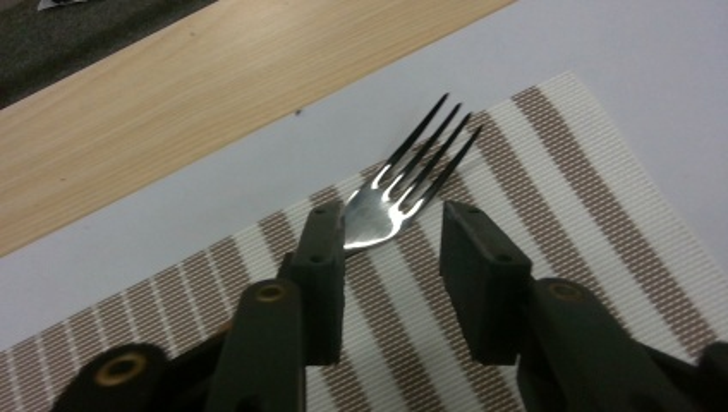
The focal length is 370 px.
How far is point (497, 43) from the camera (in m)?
0.16
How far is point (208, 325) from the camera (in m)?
0.14
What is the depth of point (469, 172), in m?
0.14
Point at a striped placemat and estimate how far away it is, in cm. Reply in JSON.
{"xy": [552, 175], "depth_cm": 14.2}
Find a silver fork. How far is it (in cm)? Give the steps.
Pixel: (380, 210)
Edge pixels: (386, 162), (428, 201)
Span in the image = sqrt((428 - 386)**2 + (201 - 162)**2) = 57 px
True span ~ 2.2 cm
Depth = focal length * true span / span in the image = 370 * 2.2 / 57 = 14.3 cm
